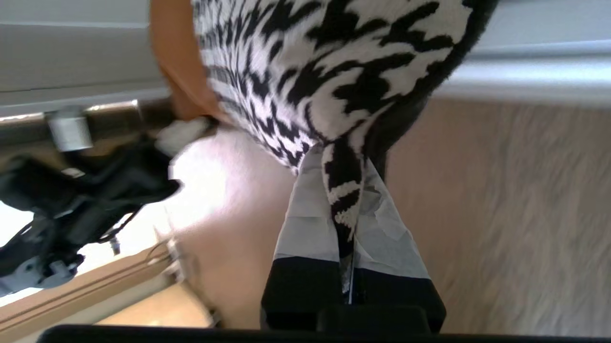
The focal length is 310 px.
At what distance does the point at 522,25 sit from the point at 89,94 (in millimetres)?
569

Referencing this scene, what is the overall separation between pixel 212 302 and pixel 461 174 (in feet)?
4.09

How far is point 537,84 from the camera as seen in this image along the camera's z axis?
8.82 inches

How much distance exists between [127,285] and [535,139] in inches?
66.08

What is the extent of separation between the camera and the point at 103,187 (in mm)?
365

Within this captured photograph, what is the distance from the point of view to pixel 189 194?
1.12m

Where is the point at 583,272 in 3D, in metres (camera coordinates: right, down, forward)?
(0.264, 0.097, 0.291)

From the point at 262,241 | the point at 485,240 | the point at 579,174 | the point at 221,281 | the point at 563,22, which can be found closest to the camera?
the point at 563,22

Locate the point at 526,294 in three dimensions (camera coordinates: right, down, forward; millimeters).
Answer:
(241, 136, 334)

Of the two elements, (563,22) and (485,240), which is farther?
(485,240)

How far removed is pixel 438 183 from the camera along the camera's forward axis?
0.37 meters

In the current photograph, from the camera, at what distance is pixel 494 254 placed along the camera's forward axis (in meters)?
0.35

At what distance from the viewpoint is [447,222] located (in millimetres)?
380

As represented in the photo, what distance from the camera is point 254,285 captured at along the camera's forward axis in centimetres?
90.3

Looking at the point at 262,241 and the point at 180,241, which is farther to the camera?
the point at 180,241

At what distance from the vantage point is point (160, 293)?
5.048 feet

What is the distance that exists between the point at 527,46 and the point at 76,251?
0.52m

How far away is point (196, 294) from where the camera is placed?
1.47m

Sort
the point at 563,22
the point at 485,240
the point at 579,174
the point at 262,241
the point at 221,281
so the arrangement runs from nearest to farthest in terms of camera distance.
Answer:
the point at 563,22
the point at 579,174
the point at 485,240
the point at 262,241
the point at 221,281

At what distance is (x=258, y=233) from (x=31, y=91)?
20.32 inches

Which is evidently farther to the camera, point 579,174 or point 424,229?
point 424,229

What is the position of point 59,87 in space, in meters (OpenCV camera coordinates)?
(-0.373, -0.126, 0.460)

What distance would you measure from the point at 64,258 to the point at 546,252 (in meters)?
0.55
